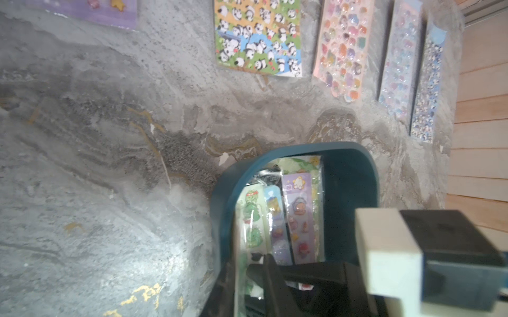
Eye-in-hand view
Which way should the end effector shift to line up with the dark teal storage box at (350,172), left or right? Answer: Right.
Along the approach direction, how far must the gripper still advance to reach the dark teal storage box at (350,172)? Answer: Approximately 0.097 m.
